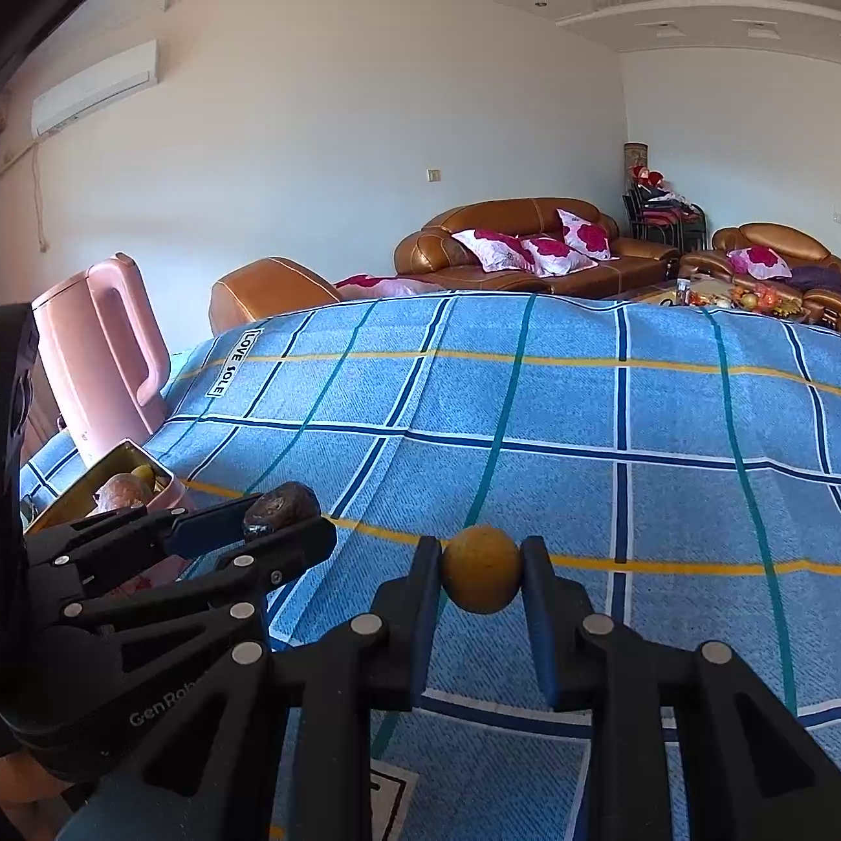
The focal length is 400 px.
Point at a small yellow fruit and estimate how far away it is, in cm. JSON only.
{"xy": [480, 568], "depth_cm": 10.7}
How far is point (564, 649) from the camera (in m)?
0.072
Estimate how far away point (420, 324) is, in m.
0.334
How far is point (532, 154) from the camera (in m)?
2.591
